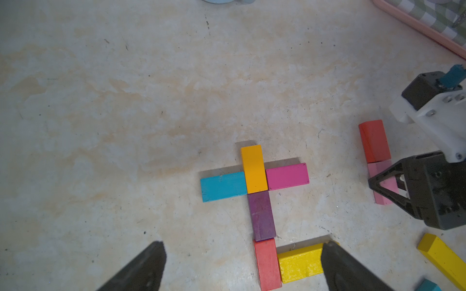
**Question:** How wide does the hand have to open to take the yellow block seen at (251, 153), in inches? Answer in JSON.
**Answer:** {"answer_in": 1.1}

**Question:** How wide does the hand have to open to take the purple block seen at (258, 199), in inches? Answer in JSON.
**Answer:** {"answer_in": 1.1}

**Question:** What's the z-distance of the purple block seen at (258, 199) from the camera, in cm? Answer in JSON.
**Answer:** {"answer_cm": 21.9}

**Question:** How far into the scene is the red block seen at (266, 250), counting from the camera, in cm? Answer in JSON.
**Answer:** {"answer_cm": 21.2}

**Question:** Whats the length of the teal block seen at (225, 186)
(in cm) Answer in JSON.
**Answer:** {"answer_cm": 5.9}

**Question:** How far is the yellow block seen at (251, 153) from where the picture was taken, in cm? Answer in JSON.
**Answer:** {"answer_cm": 22.5}

